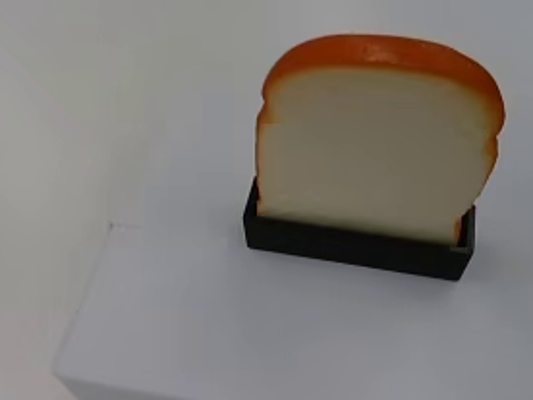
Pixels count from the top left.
From the image, the width of the bread slice at pixel (x=379, y=126) is estimated at 4.1 inches.
The distance from the camera to the bread slice at pixel (x=379, y=126) comes out to 10.1 inches.
